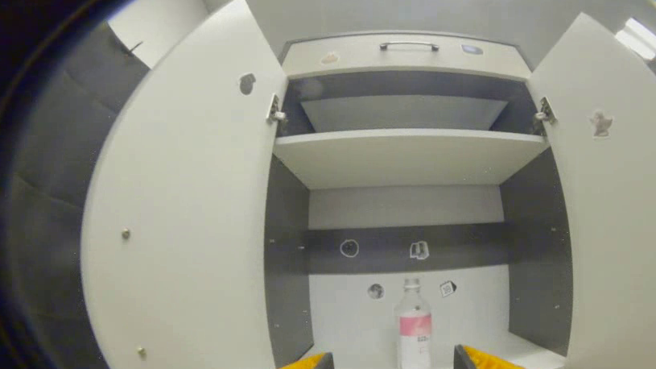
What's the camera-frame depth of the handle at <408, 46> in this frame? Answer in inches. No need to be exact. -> 18in
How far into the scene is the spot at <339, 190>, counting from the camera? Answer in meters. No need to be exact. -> 0.64m
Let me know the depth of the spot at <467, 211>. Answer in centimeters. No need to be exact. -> 56cm
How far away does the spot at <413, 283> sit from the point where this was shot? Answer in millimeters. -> 370mm
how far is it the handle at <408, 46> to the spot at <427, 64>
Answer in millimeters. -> 81mm
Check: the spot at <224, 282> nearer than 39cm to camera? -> Yep
